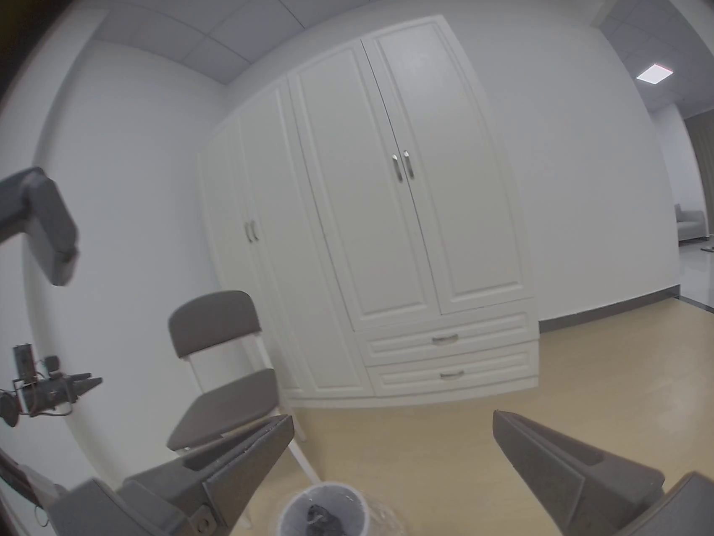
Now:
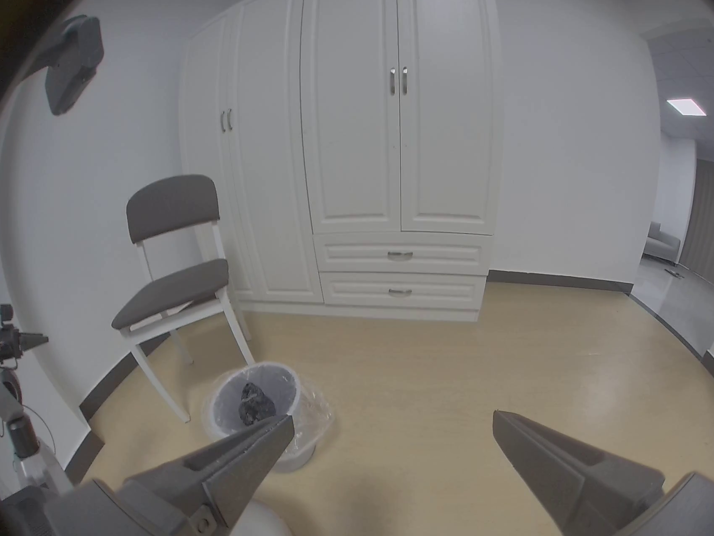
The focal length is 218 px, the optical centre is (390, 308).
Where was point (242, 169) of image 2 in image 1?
[275, 277]
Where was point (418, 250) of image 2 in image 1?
[462, 331]
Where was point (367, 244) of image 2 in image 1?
[410, 334]
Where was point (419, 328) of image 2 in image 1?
[479, 408]
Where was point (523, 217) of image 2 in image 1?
[555, 259]
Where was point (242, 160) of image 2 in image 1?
[273, 269]
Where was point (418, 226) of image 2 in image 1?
[457, 306]
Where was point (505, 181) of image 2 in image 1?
[528, 229]
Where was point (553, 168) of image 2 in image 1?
[569, 199]
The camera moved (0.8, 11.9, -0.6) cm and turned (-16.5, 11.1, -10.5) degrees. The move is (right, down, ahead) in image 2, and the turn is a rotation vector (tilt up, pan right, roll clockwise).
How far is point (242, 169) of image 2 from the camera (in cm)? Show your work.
Same point in image 1: (275, 277)
Lens distortion: too large to triangulate
Estimated depth ~ 78.9 cm
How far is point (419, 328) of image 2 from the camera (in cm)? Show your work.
Same point in image 1: (479, 408)
Lens distortion: too large to triangulate
Estimated depth ~ 104.5 cm
